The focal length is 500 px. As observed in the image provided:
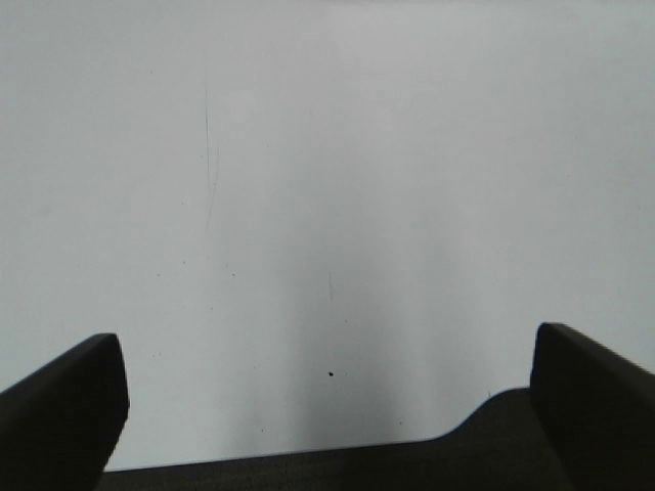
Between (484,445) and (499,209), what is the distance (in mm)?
148

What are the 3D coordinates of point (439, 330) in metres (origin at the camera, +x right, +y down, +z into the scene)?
(0.071, 0.067, 0.314)

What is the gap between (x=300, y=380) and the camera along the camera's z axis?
0.302 m

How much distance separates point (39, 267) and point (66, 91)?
0.128m

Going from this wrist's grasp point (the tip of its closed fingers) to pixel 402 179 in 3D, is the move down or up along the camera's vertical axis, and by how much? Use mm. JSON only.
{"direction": "up", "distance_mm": 62}

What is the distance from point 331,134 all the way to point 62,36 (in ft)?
0.697

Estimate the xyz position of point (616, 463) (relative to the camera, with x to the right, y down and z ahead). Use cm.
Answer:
(5.2, 4.3, 9.0)

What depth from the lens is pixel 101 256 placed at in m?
0.324

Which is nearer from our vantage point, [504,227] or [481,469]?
[481,469]

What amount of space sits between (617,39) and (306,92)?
9.56 inches

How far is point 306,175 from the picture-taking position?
0.347 meters

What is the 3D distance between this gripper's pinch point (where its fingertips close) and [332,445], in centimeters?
19.5

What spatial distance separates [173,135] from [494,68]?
0.787 ft

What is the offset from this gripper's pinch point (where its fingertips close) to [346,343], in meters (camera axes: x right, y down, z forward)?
(0.013, 0.042, 0.189)

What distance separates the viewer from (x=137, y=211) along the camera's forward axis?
0.335 metres

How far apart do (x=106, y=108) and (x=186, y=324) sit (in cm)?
16.6

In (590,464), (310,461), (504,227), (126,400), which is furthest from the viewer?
(504,227)

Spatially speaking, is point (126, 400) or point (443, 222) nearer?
point (126, 400)

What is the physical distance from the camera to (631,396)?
0.281 ft

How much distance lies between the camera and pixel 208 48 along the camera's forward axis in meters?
0.377

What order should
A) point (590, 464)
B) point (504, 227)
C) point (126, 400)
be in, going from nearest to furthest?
point (590, 464) < point (126, 400) < point (504, 227)

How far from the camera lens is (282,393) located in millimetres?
300

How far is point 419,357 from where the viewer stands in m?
0.308

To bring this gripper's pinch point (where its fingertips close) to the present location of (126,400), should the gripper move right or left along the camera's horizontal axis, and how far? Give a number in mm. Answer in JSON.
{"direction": "left", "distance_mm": 47}

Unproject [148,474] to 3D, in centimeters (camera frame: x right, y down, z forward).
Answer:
(-9.8, 13.9, 28.3)

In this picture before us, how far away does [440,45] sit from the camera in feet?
1.258

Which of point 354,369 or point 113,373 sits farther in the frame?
point 354,369
